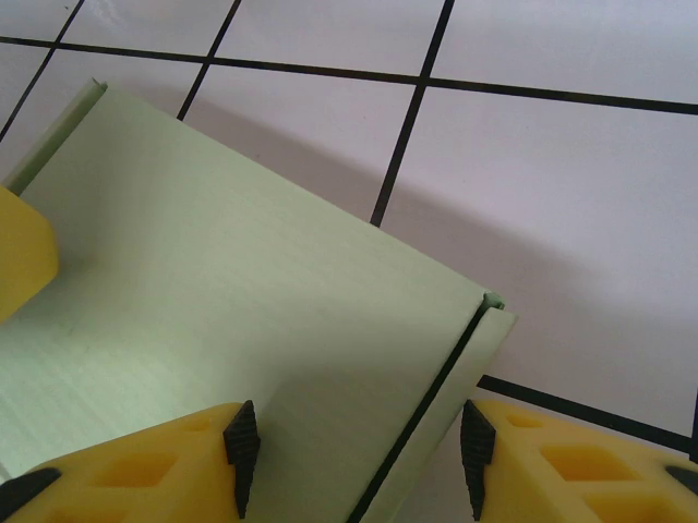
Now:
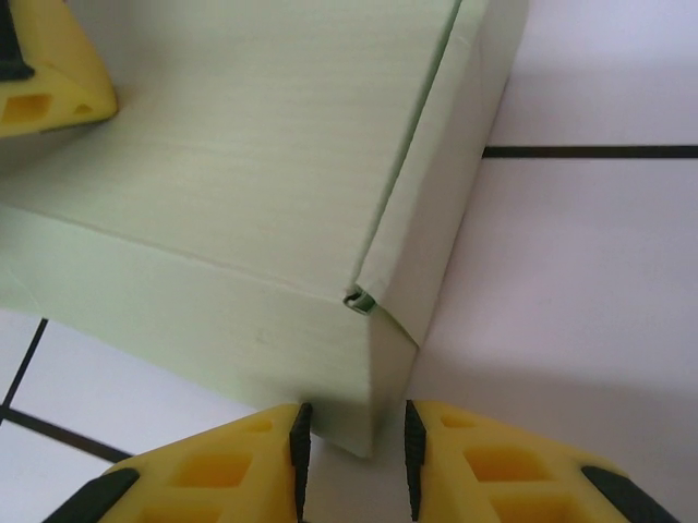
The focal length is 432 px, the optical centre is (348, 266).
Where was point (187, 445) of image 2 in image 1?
on the gripper
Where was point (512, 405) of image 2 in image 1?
out of view
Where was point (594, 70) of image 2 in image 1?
[573, 315]
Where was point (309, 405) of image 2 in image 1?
on the gripper
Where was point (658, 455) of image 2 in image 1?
out of view
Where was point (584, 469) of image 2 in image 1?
on the gripper
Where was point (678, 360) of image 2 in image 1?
out of view
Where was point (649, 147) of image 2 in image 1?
[606, 414]
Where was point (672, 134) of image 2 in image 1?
[627, 407]
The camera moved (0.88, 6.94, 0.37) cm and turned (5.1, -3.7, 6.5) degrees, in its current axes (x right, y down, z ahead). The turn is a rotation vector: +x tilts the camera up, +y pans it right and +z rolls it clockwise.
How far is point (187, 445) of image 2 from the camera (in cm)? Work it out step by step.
Same point in image 1: it moves with the camera, so can't triangulate
Estimated depth ≈ 7.0 cm
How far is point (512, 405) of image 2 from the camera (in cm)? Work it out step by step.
Same point in image 1: out of view, so can't triangulate
Estimated depth ≈ 9.2 cm
